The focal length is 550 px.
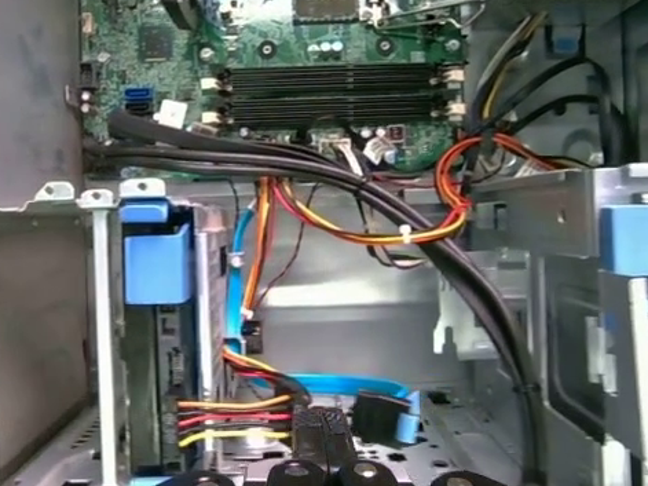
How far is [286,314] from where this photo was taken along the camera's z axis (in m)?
0.366

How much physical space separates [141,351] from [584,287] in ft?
0.582

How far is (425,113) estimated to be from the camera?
343 mm

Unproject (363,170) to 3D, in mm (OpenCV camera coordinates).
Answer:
(22, -40, 301)

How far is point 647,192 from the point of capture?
0.207m

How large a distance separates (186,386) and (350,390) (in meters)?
0.075

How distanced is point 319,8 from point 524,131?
0.155m

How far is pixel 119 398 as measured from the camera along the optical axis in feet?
0.700

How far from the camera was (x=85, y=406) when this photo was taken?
0.335 m

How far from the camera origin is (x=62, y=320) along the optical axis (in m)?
0.309

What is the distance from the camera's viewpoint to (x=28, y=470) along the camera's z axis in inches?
8.92

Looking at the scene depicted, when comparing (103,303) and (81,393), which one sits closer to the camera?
(103,303)

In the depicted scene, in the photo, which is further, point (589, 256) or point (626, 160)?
point (626, 160)

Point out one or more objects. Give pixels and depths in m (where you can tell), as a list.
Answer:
- blue cable [332,384]
- disk [157,280]: 0.205 m

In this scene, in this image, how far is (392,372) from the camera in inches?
14.61

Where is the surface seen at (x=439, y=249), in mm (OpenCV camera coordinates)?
(55, 3, 268)

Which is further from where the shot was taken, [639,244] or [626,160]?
[626,160]

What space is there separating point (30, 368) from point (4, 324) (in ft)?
0.111
